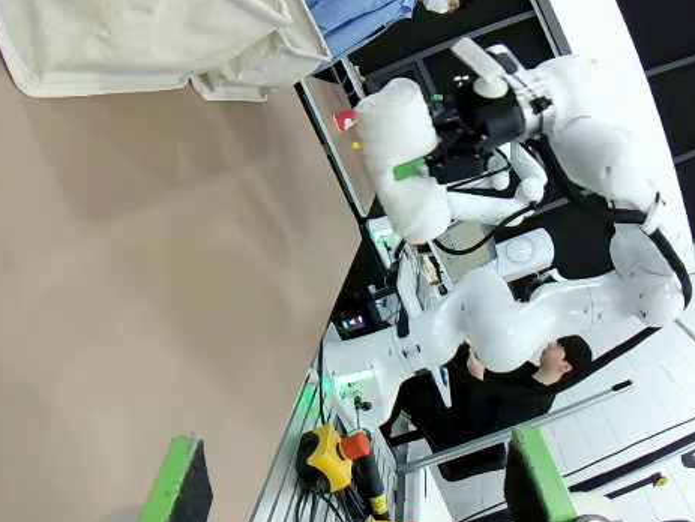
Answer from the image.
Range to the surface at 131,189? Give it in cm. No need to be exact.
38
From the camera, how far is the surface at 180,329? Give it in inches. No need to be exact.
15
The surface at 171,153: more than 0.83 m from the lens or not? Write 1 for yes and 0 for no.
0
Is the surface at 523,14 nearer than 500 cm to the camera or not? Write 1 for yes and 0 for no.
1
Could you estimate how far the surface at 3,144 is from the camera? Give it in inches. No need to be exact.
10
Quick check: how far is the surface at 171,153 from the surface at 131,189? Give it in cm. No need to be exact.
10
